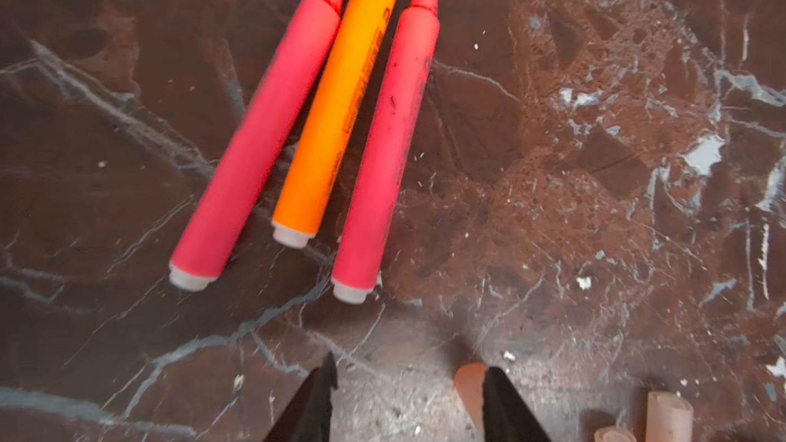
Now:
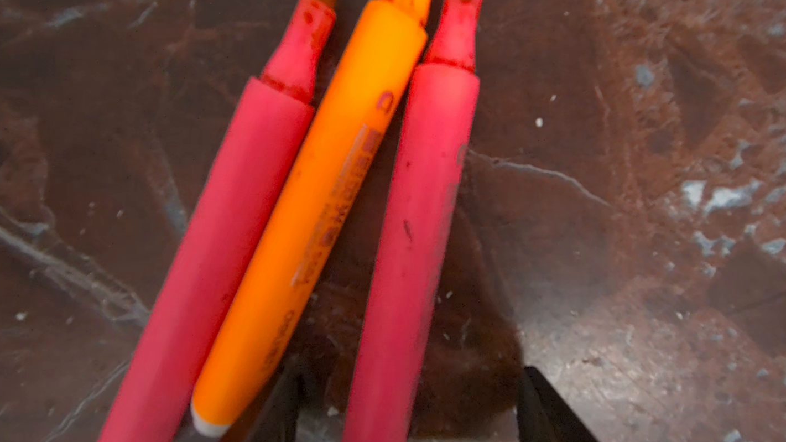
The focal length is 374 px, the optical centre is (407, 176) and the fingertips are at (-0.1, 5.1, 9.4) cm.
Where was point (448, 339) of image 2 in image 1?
[421, 186]
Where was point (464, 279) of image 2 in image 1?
[431, 145]
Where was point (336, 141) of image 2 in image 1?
[359, 36]
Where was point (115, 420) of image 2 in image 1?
[191, 224]
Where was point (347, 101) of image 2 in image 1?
[363, 14]
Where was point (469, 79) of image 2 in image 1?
[435, 18]
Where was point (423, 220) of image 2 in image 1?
[403, 98]
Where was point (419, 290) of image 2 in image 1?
[399, 143]
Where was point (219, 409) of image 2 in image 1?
[292, 217]
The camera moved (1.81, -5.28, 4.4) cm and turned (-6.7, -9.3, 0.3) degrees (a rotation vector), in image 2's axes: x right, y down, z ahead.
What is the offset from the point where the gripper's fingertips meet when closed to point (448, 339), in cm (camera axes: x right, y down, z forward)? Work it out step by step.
Same point in image 1: (421, 186)
Lens distortion: small
With the camera's turn undone = (421, 186) rotated by (6.7, 9.3, -0.3) degrees = (483, 142)
Shift in y = 142 − 339 = -197 px
Pixels from centre = 142 − 176 = -34 px
Depth = (focal length × move down − pixels from centre × move ahead) ÷ shift = (374 × (-5.28) − (-34) × 4.4) ÷ (-197) = (-1974.72 − (-149.6)) ÷ (-197) = -1825.12 ÷ (-197) = 9.3 cm
Right of the camera ≈ 1.0 cm
Down from the camera ≈ 3.8 cm
From the fingertips = (right, down, depth) − fingertips = (1.0, 3.8, 9.3) − (-0.1, 5.1, 9.4) = (1.1, -1.3, -0.1) cm
Would the fingertips close on that exact spot? maybe
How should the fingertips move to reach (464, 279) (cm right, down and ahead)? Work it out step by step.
Same point in image 1: (431, 145)
Lens distortion: small
With the camera's turn undone = (431, 145) rotated by (6.7, 9.3, -0.3) degrees = (494, 99)
Shift in y = 99 − 279 = -180 px
Pixels from centre = 99 − 176 = -77 px
Depth = (focal length × move down − pixels from centre × move ahead) ÷ shift = (374 × (-5.28) − (-77) × 4.4) ÷ (-180) = (-1974.72 − (-338.8)) ÷ (-180) = -1635.92 ÷ (-180) = 9.1 cm
Right of the camera ≈ 1.4 cm
Down from the camera ≈ 2.3 cm
From the fingertips = (right, down, depth) − fingertips = (1.4, 2.3, 9.1) − (-0.1, 5.1, 9.4) = (1.5, -2.8, -0.3) cm
Would the fingertips close on that exact spot? no
